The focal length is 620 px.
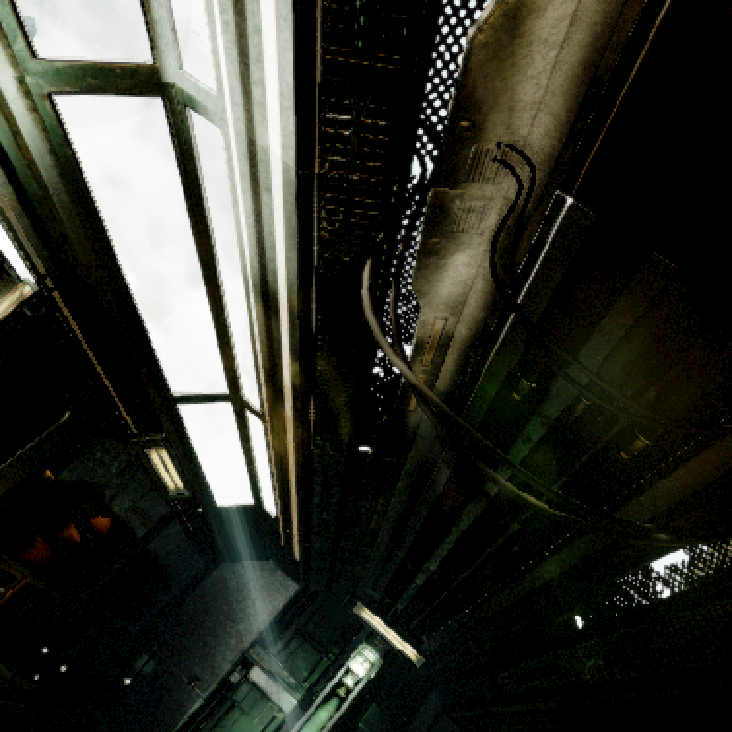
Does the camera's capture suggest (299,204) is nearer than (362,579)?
Yes

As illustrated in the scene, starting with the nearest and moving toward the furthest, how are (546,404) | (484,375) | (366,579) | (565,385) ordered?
(565,385)
(546,404)
(484,375)
(366,579)

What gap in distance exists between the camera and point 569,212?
3.43 metres

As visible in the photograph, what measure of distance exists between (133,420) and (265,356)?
2402 millimetres

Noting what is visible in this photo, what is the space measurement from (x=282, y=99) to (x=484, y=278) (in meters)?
1.55

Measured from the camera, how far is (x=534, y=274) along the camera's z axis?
12.8 feet

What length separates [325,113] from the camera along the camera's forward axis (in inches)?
118

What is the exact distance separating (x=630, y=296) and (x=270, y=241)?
2.15m

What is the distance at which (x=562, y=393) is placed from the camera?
4427 mm

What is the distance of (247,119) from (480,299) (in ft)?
5.62

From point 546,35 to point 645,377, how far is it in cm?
197

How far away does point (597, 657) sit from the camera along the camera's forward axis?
5.21 meters

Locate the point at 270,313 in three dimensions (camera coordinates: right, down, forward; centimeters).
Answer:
(-69, -37, 464)

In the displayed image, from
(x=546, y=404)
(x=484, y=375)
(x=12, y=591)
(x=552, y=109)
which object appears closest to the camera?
(x=552, y=109)

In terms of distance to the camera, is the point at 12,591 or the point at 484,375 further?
the point at 12,591

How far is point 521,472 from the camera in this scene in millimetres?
2020

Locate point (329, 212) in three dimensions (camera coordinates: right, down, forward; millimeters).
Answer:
(-198, -835, 3550)

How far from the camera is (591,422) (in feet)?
14.0

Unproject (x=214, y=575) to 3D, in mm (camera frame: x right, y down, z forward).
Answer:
(-3063, 4296, 12369)

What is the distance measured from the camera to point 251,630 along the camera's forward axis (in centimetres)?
1188

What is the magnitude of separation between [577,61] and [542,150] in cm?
44

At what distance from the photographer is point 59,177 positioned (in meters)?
4.01

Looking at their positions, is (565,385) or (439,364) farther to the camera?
(439,364)
